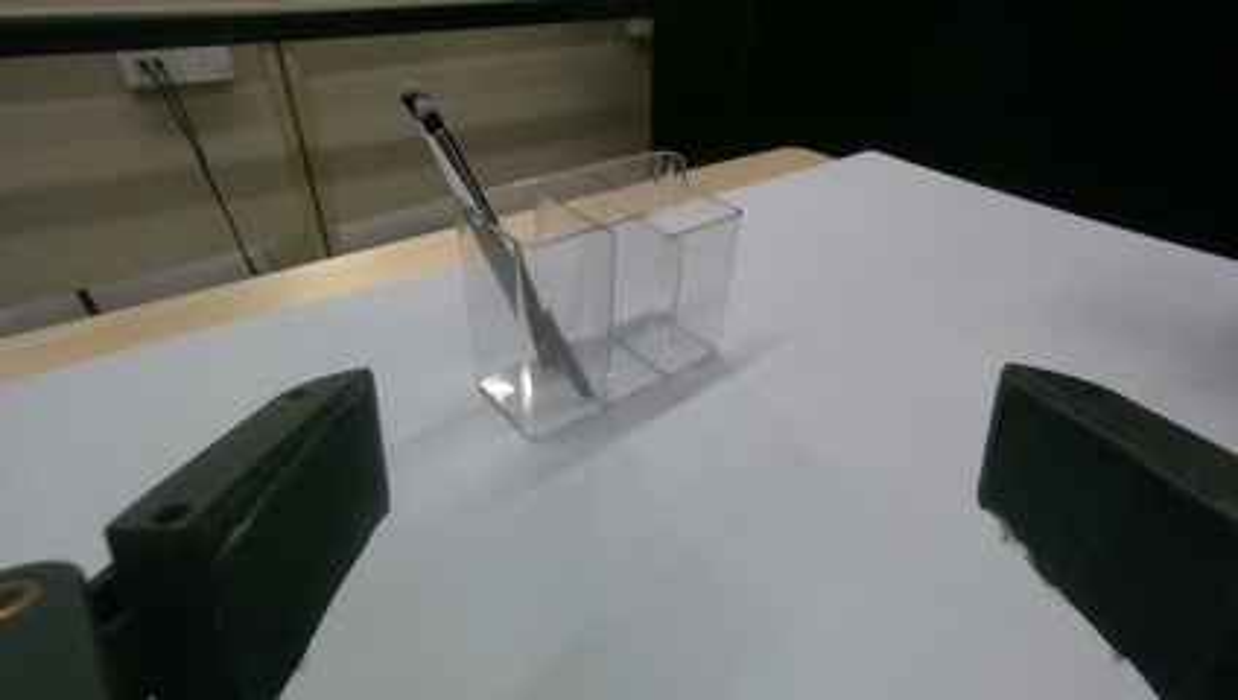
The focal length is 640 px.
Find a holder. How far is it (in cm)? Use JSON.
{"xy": [600, 266], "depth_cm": 26.4}
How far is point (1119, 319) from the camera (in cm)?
41.1
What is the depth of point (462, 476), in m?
0.275
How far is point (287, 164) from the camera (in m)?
1.326
